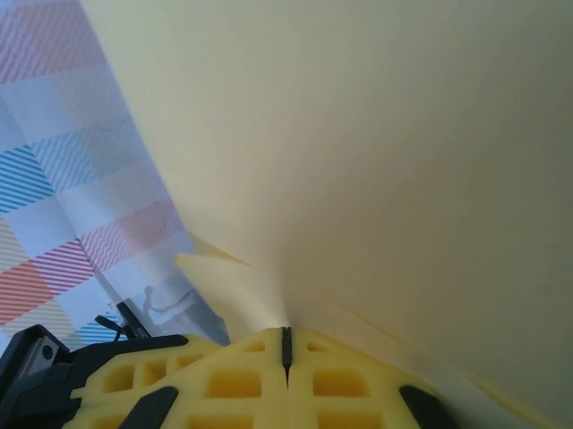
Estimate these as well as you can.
[request] How far do the arm's fingertips sit from the sheet located at (x=376, y=161)? Tell me briefly.
[reply] Right now, the sheet located at (x=376, y=161) is 62 millimeters from the gripper tips.
